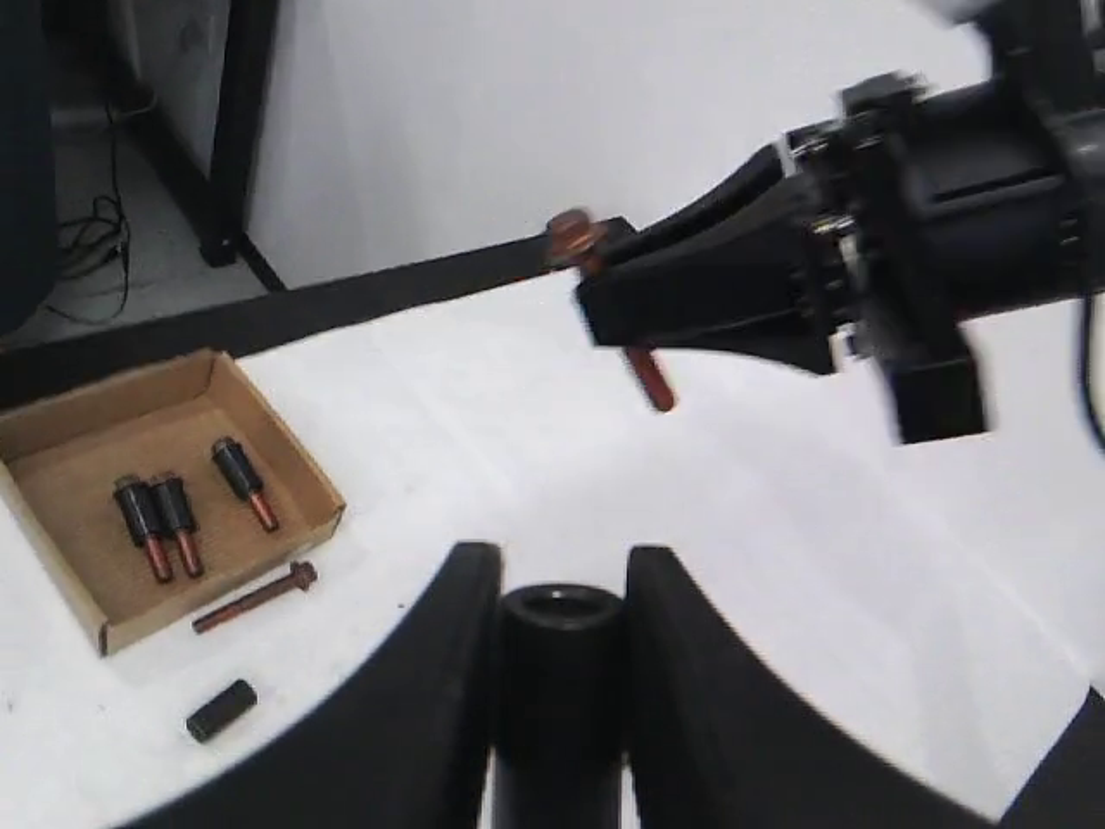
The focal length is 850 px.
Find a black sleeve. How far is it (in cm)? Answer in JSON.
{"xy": [560, 691], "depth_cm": 10.3}
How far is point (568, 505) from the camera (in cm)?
65.8
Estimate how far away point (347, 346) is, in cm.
68.8
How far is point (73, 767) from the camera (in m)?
0.431
